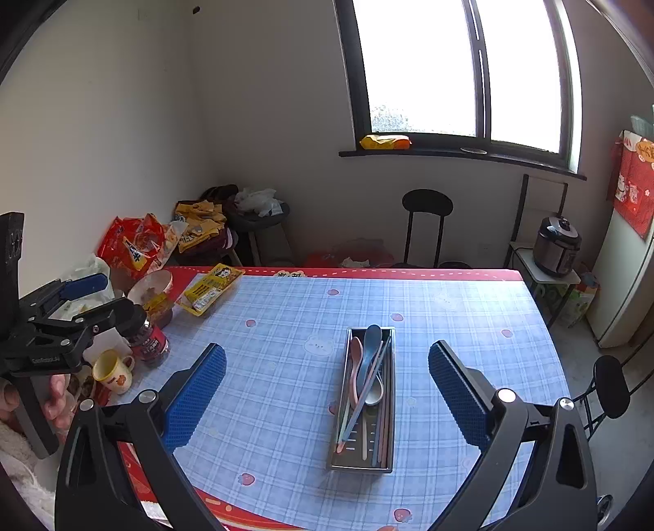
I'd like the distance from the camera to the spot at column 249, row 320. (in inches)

24

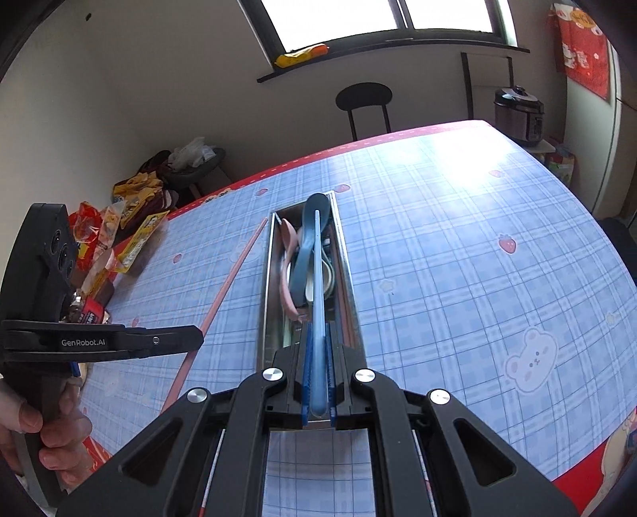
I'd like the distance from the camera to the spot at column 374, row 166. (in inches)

16

